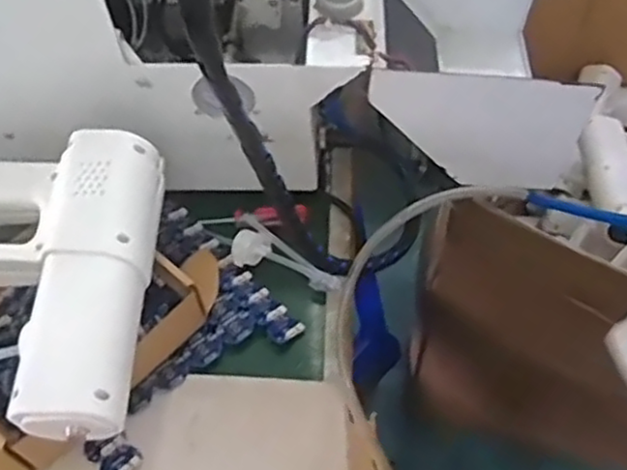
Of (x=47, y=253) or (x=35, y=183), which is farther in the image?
(x=35, y=183)

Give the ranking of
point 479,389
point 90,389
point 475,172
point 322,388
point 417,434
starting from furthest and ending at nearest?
point 417,434
point 479,389
point 475,172
point 322,388
point 90,389

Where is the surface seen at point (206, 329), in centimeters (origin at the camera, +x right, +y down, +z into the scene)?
(-8.4, 7.5, 54.4)

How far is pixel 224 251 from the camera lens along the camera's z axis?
0.587 metres

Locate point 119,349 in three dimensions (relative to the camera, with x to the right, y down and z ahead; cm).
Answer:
(-12.1, 7.2, 43.4)

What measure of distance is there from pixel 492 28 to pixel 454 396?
0.595 meters

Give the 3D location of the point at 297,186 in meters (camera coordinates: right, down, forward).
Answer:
(-0.014, -0.043, 0.616)

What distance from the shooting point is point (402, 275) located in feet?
4.422

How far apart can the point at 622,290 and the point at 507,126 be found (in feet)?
0.813

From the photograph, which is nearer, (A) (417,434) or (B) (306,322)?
(B) (306,322)

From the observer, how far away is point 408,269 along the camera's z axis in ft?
4.383

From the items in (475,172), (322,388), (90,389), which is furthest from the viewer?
(475,172)

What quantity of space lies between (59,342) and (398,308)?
1009 millimetres

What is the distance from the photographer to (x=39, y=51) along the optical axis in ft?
1.686

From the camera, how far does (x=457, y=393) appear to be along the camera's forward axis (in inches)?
41.81

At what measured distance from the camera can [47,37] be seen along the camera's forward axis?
1.646 ft

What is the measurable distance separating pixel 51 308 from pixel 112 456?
126 mm

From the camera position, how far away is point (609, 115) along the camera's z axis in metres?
1.016

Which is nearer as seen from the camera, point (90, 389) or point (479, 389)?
point (90, 389)

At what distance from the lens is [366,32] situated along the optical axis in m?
0.519

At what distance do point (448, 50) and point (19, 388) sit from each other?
54.5 centimetres

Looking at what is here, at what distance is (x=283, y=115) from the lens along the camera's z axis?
0.545m

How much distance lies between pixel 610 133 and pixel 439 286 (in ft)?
1.167
